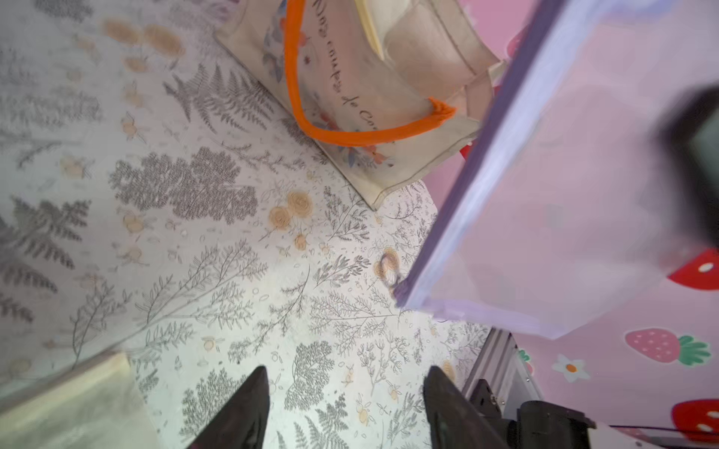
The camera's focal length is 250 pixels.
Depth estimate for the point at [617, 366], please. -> About 19.3 in
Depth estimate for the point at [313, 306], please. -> About 12.0 in
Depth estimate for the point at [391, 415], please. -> About 12.5 in
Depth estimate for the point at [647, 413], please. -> About 18.7 in
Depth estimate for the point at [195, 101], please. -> About 11.9 in
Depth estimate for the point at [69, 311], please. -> About 7.1 in
